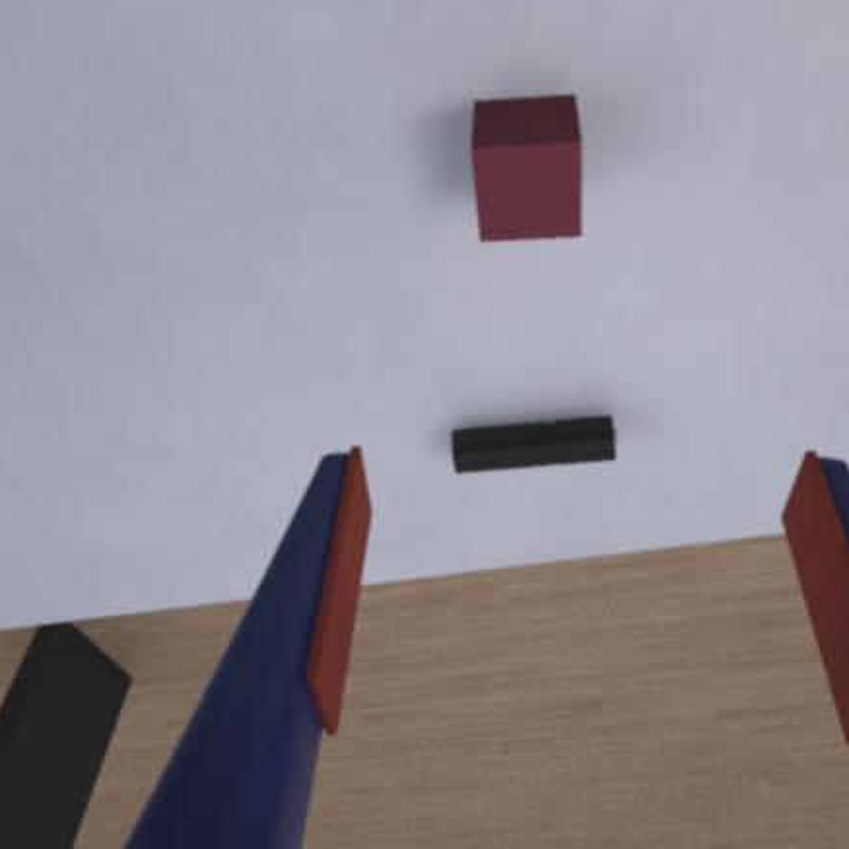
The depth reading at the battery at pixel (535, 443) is 32 cm.
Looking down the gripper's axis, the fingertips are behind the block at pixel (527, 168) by 13 cm.
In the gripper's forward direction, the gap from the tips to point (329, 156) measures 16 cm.
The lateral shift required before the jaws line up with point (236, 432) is 12 cm to the left.
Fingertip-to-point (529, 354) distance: 19 cm.
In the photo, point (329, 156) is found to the left of the gripper.
